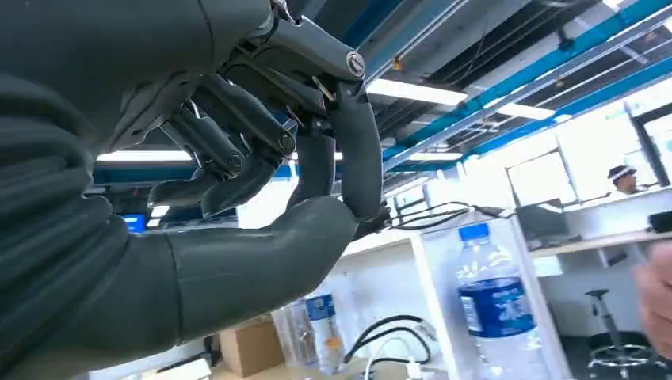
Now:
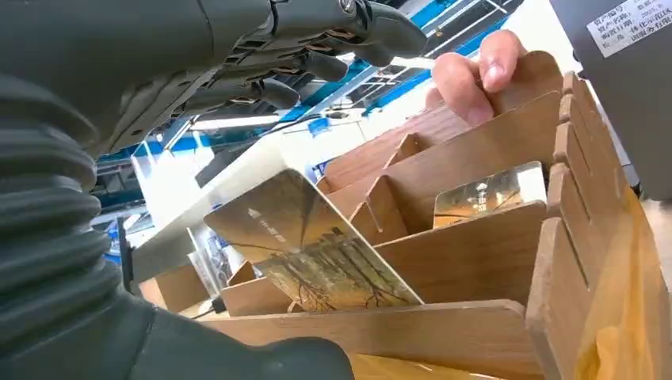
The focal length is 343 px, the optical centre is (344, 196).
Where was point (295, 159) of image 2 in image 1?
[435, 272]
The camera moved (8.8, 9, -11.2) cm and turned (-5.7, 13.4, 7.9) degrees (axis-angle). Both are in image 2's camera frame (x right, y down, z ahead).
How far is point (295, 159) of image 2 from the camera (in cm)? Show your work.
In image 1: (435, 272)
Lens distortion: small
Corrected for the turn = (435, 272) rotated by (5.7, -13.4, -7.9) degrees = (359, 228)
Shift in y = 228 - 159 = 69 px
Pixels from centre = 228 - 196 = 32 px
Depth = (focal length · move down - pixels from centre · move ahead) / shift = (343 · 9 - 32 · (-11.2)) / 69 = (3087 - (-358.4)) / 69 = 3445.4 / 69 = 49.9 cm
